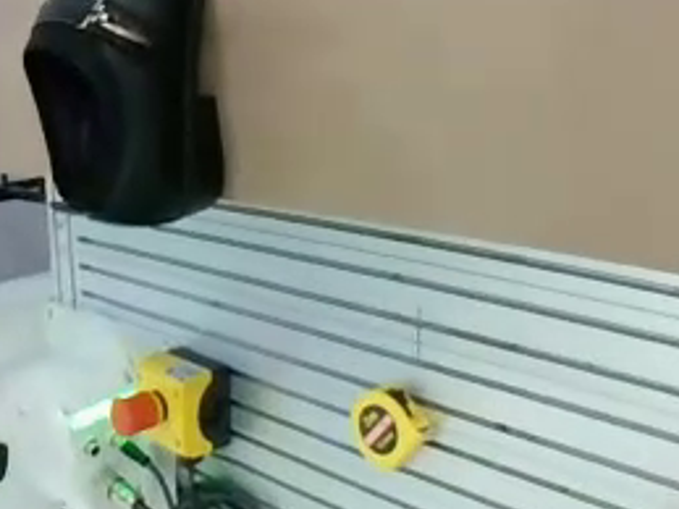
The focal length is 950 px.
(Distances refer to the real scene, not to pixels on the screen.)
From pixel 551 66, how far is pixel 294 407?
1.482ft

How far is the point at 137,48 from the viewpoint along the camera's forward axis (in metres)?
0.54

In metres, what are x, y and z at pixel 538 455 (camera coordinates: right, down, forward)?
(0.138, 0.135, 0.634)

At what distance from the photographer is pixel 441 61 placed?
0.47 meters

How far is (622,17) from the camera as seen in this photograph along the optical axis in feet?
1.30

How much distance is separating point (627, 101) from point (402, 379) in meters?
0.36

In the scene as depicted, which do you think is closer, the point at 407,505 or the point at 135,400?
the point at 407,505

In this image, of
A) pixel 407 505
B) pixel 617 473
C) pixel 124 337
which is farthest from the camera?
pixel 124 337

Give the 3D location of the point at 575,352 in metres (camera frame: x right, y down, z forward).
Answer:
(0.154, 0.062, 0.604)

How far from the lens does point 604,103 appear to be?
413 millimetres

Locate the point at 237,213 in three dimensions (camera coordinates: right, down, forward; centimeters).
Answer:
(-8.7, -3.5, 81.4)

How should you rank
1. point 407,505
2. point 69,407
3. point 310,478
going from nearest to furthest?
point 407,505 < point 310,478 < point 69,407

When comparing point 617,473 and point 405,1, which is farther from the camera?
point 617,473

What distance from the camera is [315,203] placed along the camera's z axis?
1.799 feet

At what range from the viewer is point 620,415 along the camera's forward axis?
58.5cm

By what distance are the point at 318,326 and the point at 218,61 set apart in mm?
261

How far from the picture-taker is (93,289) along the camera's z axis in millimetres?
995

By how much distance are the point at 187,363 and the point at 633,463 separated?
0.43 m

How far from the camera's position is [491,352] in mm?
651

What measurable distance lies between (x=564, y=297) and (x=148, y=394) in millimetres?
401

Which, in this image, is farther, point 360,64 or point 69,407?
point 69,407

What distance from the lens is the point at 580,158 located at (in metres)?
0.43

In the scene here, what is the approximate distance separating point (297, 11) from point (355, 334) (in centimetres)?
29.1
